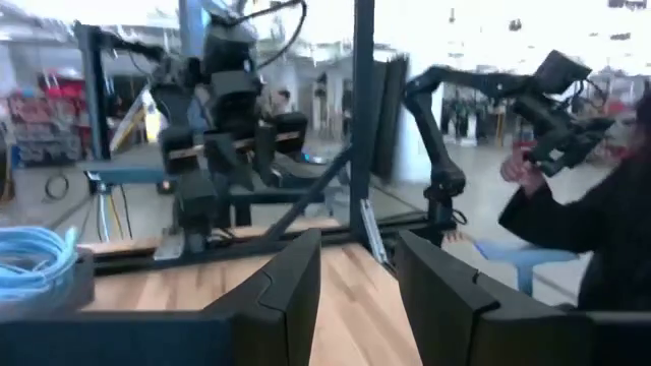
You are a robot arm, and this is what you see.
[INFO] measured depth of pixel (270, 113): 17.0 inches.
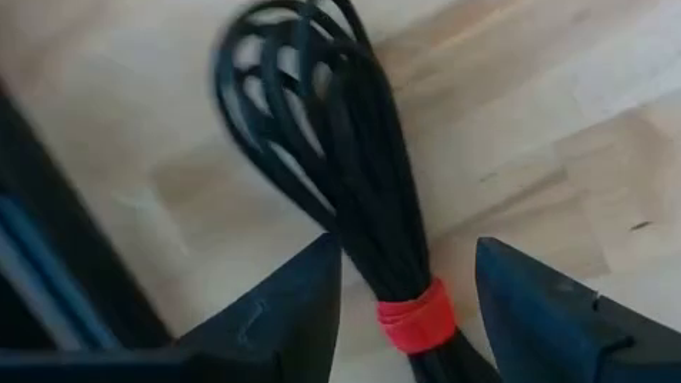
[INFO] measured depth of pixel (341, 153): 5.1 inches.
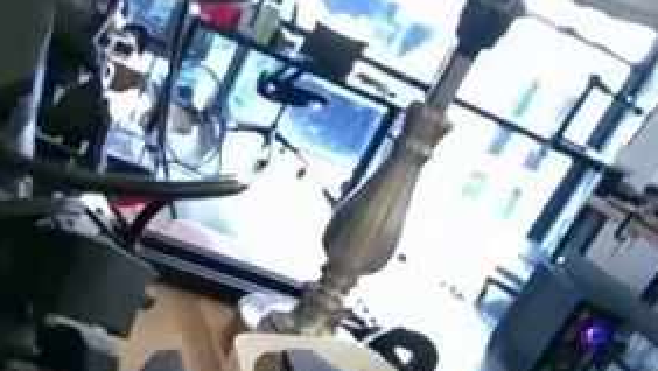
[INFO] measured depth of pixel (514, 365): 141.3 inches.
